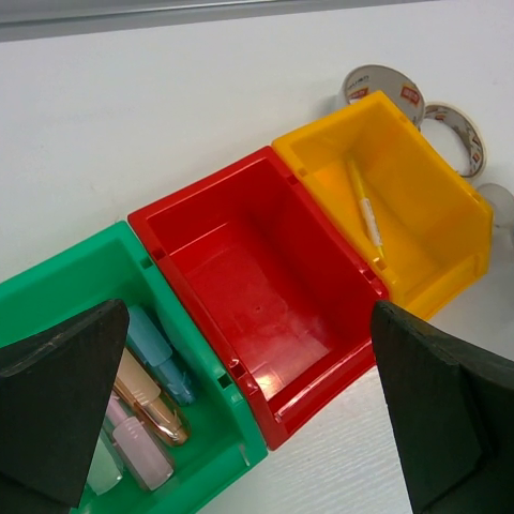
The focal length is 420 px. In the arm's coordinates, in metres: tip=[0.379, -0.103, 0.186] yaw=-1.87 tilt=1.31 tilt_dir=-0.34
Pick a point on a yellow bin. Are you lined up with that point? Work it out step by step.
Yellow bin: pixel (433, 216)
Spot straight below the gripper: (223, 364)
Offset right in the picture ~ 0.176 m
Offset up in the picture ~ 0.136 m
Picture right, in the arm's axes = (cos(yaw), sin(yaw)) = (cos(-1.87), sin(-1.87)) = (-0.295, -0.956)
Picture up, in the arm's axes = (-sin(yaw), cos(yaw)) = (0.956, -0.295)
Move = offset right * picture right + offset up * picture up = 0.176 * (-0.295, -0.956) + 0.136 * (0.956, -0.295) = (0.078, -0.208) m
New position = tip + move = (0.379, -0.103) + (0.078, -0.208) = (0.457, -0.311) m
Length of the move = sqrt(0.078**2 + (-0.208)**2) = 0.222 m
Lined up (within 0.02 m)? 0.222 >= 0.02, so no
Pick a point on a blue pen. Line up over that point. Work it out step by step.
Blue pen: pixel (147, 343)
Spot straight below the gripper: (223, 364)
Offset right in the picture ~ -0.053 m
Offset up in the picture ~ 0.025 m
Picture right, in the arm's axes = (cos(yaw), sin(yaw)) = (cos(-1.87), sin(-1.87)) = (-0.295, -0.956)
Picture up, in the arm's axes = (-sin(yaw), cos(yaw)) = (0.956, -0.295)
Move = offset right * picture right + offset up * picture up = -0.053 * (-0.295, -0.956) + 0.025 * (0.956, -0.295) = (0.040, 0.043) m
New position = tip + move = (0.379, -0.103) + (0.040, 0.043) = (0.419, -0.060) m
Length of the move = sqrt(0.040**2 + 0.043**2) = 0.059 m
Lined up already (within 0.02 m)? 0.059 >= 0.02, so no
